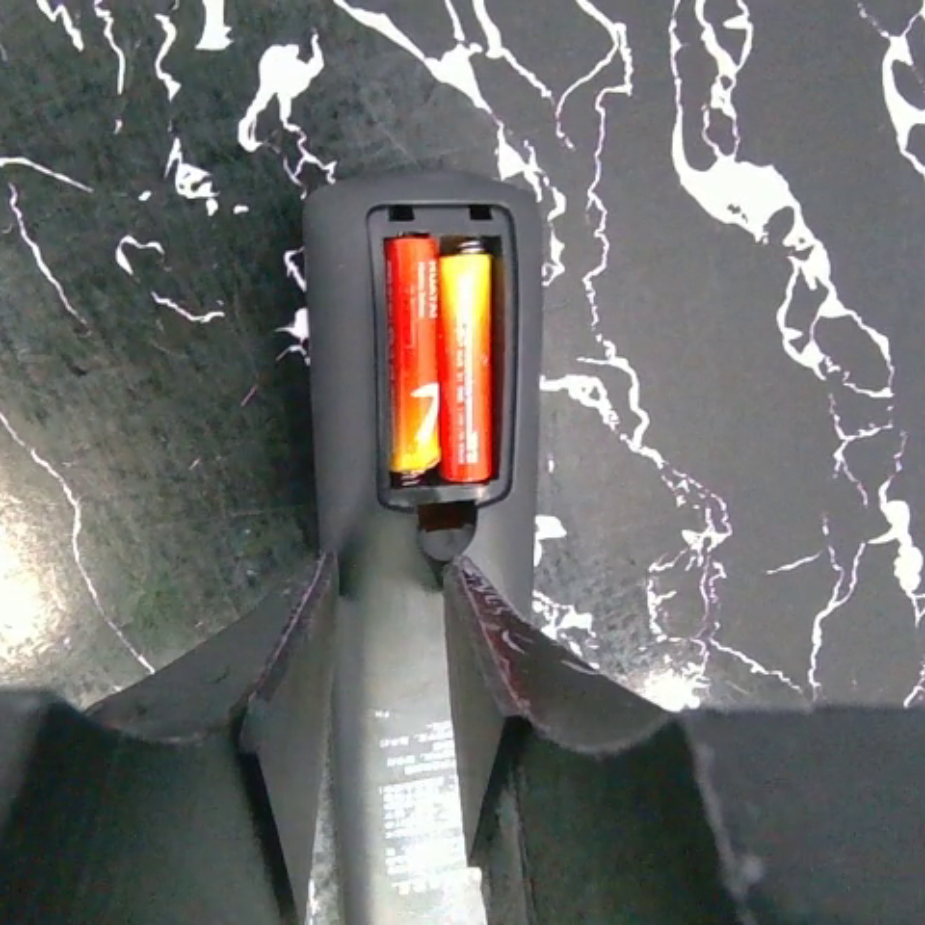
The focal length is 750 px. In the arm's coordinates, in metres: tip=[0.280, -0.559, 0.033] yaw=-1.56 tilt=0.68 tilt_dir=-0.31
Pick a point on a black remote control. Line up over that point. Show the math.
Black remote control: pixel (419, 492)
Going straight down, the gripper lands at: (388, 567)
Offset right in the image ≈ 0.005 m
Offset up in the image ≈ 0.016 m
Image right, in the arm's axes = (cos(yaw), sin(yaw)) = (cos(-1.56), sin(-1.56)) = (0.011, -1.000)
Image up, in the arm's axes = (-sin(yaw), cos(yaw)) = (1.000, 0.011)
Move = offset right × image right + offset up × image up = 0.005 × (0.011, -1.000) + 0.016 × (1.000, 0.011) = (0.016, -0.005) m
Target = tip + move = (0.280, -0.559) + (0.016, -0.005) = (0.296, -0.564) m
Length of the move = √(0.016² + (-0.005)²) = 0.017 m
Lined up to begin with (within 0.02 m)? 0.017 < 0.02, so yes
